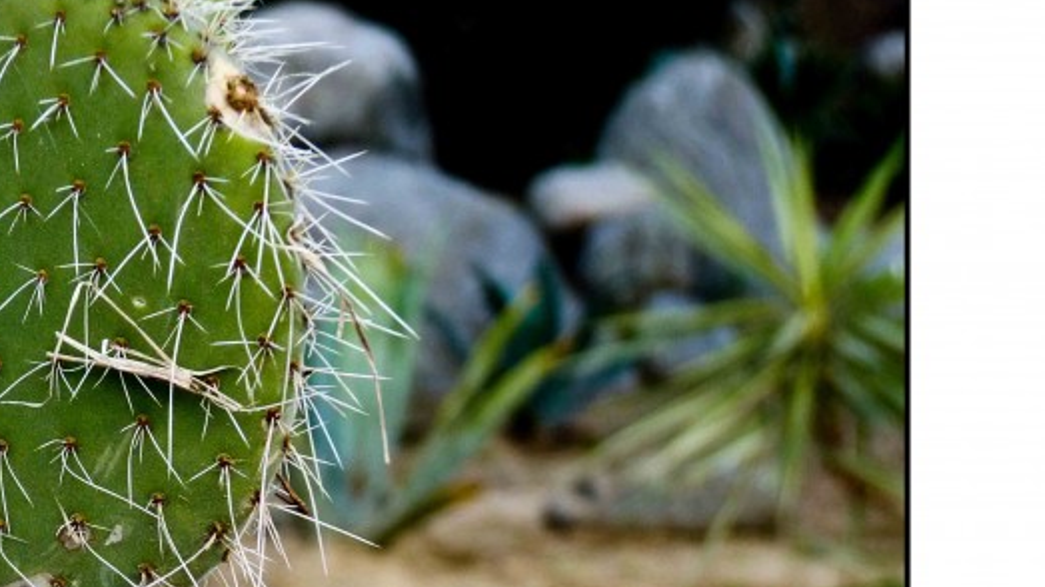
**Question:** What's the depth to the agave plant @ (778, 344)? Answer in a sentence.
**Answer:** The agave plant @ (778, 344) sits about 3.43 m away.

